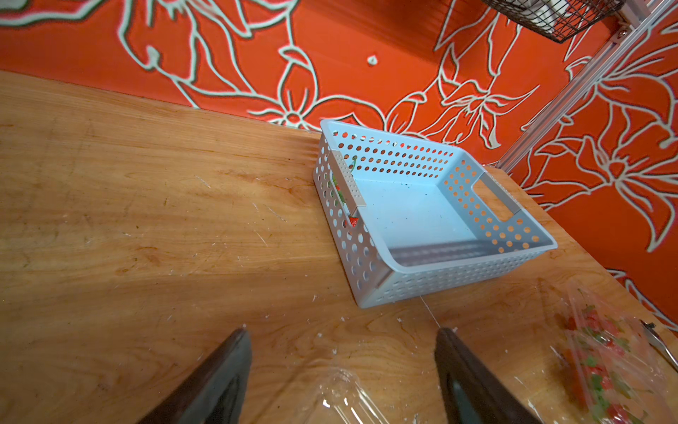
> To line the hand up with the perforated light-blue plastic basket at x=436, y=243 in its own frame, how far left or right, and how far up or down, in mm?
right by 138 millimeters; down by 118 millimeters
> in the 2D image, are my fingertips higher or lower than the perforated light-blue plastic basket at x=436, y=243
lower
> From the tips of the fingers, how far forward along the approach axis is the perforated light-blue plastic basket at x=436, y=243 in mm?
227 millimeters
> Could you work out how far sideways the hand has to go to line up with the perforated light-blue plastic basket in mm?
right by 138 millimeters
